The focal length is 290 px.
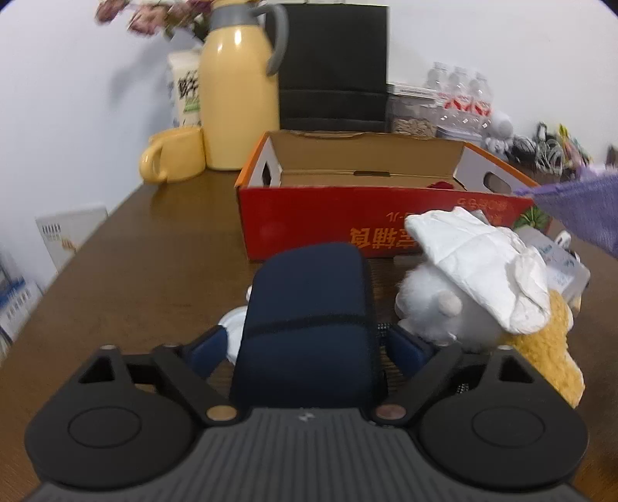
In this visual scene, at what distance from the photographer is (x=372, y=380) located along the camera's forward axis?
102 mm

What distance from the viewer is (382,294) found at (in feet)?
0.707

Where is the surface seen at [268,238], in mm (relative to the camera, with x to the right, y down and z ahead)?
(-32, -17, 234)

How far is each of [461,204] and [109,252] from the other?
35.9cm

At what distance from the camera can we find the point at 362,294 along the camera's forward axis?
0.428 feet

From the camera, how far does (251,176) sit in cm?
24.6

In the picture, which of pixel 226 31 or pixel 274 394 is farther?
pixel 226 31

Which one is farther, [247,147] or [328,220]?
[247,147]

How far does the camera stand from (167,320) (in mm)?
196

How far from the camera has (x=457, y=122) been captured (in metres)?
0.589

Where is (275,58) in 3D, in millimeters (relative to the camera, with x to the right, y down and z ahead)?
(-48, -304, 360)

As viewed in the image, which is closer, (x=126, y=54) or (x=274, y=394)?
(x=274, y=394)

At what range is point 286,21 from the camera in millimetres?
323

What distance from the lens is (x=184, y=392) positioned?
6.5 centimetres

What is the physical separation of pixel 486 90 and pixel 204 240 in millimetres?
755

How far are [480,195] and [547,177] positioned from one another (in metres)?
0.611

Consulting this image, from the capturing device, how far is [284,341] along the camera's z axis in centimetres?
11.8

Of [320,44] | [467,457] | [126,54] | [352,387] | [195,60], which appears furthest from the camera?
[126,54]

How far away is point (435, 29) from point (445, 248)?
700mm

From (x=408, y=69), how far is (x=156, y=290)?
0.711m

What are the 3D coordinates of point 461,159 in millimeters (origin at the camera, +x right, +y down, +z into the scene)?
(256, -165, 410)

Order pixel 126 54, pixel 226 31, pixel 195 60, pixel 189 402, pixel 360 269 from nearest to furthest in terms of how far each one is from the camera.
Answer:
pixel 189 402 < pixel 360 269 < pixel 226 31 < pixel 195 60 < pixel 126 54

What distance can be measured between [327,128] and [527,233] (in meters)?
0.455
